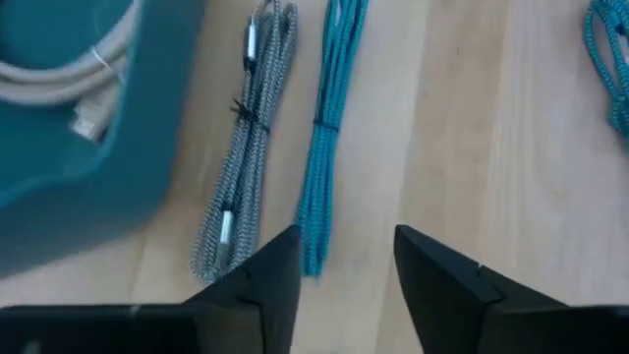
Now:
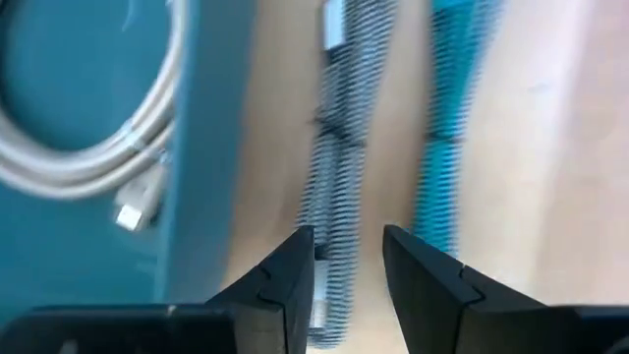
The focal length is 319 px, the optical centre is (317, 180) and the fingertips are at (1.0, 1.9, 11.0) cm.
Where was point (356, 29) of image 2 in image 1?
[268, 45]
